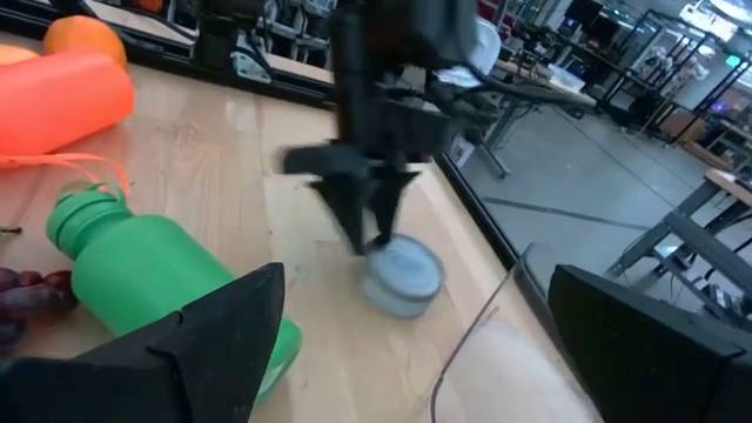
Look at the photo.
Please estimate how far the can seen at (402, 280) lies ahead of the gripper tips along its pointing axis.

207 millimeters

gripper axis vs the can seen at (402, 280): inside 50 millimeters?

Nope

